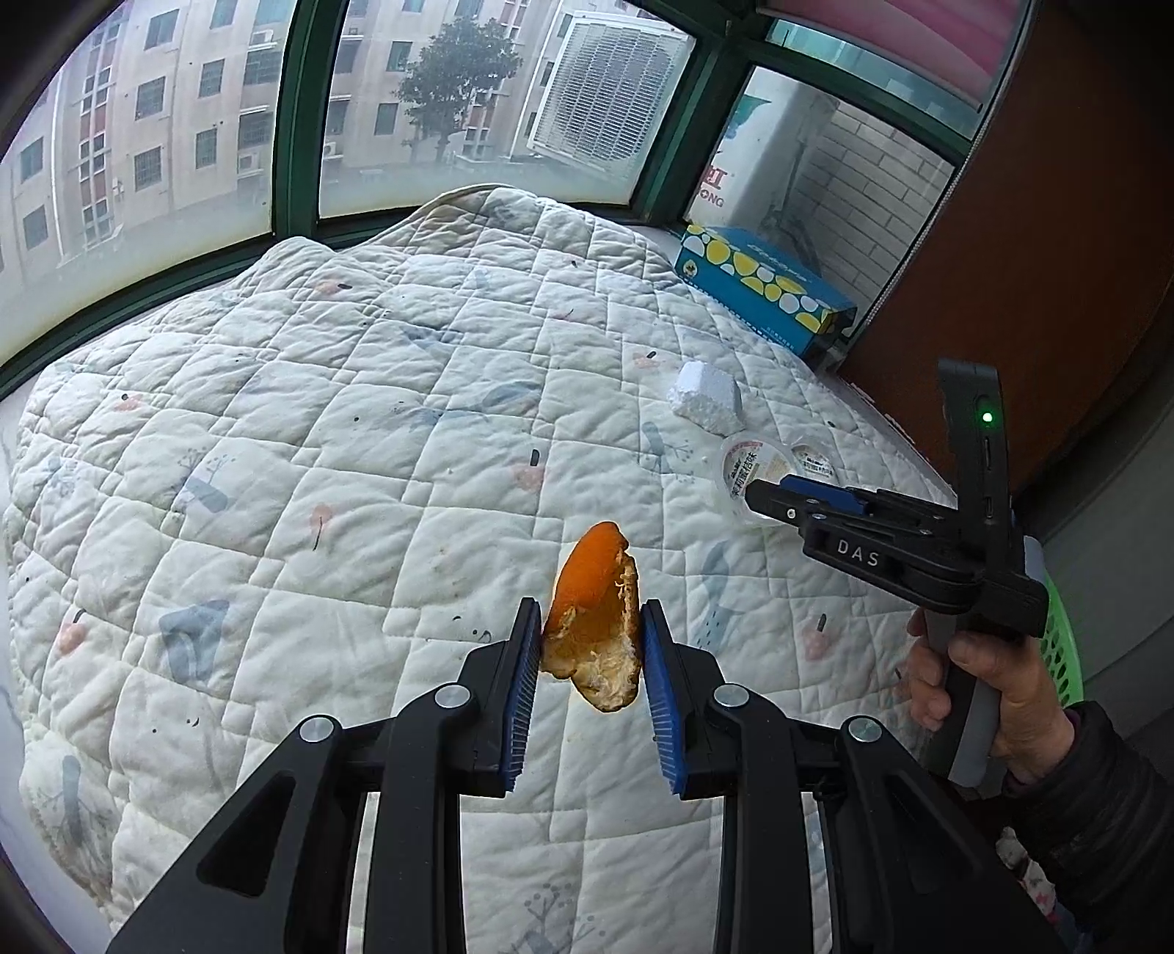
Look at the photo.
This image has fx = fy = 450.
to bring the blue tissue box located at 760,282 to the white foam block located at 703,395, closer to camera or farther from camera?
closer
Looking at this image, is the white foam block located at 703,395 too wide for a gripper whose fingers open to 1 inch?
Yes.
